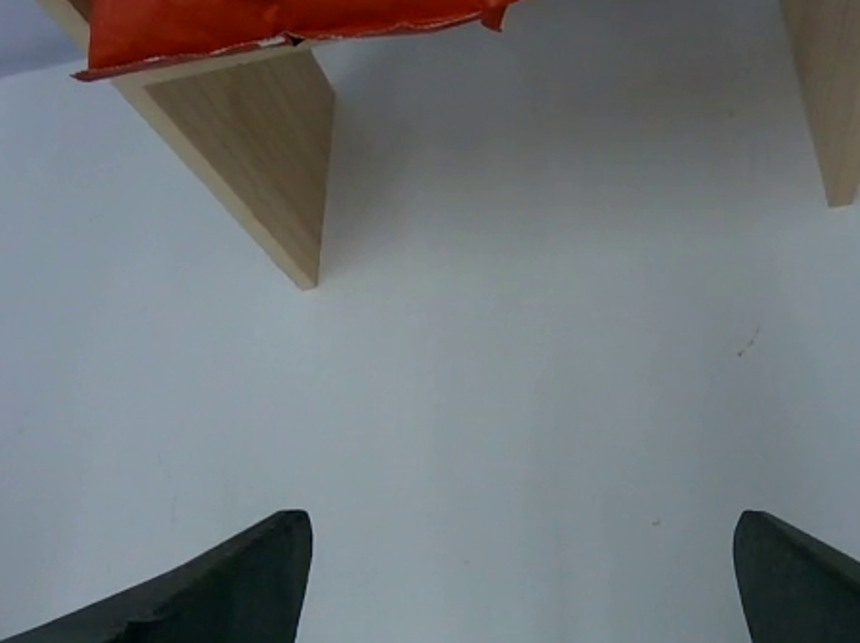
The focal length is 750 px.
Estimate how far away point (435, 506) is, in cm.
48.3
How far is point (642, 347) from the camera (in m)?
0.494
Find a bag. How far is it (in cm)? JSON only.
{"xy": [163, 12], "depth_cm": 32.5}
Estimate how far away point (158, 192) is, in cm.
64.5
